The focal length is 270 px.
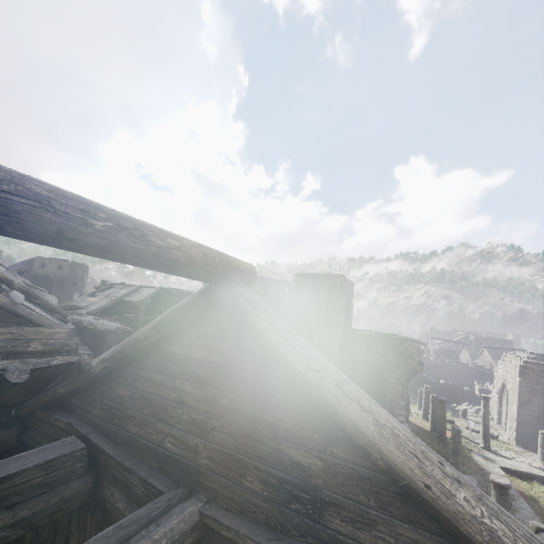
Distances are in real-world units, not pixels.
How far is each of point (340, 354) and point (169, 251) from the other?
21819 mm

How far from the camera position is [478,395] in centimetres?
3108

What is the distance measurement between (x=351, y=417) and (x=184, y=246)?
2.31 m

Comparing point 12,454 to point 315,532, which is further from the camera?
point 12,454

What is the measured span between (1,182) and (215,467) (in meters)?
3.36

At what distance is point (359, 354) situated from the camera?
21859 millimetres

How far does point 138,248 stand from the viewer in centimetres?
246

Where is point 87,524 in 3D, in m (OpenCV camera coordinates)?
(-2.87, 3.94, 4.24)

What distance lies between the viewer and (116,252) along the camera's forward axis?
2.36m

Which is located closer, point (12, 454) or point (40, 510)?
point (40, 510)

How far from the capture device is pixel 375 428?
7.70 ft

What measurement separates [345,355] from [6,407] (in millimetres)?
20883

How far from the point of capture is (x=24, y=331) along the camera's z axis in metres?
9.11

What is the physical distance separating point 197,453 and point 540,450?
92.6 ft

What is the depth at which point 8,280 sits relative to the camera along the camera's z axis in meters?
12.2

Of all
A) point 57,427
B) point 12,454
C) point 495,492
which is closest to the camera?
point 57,427

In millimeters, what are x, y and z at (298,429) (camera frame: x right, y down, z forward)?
(276, 1622, 2799)

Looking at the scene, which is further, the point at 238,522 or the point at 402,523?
the point at 238,522

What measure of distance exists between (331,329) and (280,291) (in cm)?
1835

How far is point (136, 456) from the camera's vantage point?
3.79m

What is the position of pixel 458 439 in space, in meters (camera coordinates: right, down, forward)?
(10.89, 9.75, 15.88)

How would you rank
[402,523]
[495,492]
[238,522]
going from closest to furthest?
[402,523]
[238,522]
[495,492]

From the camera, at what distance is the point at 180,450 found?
136 inches
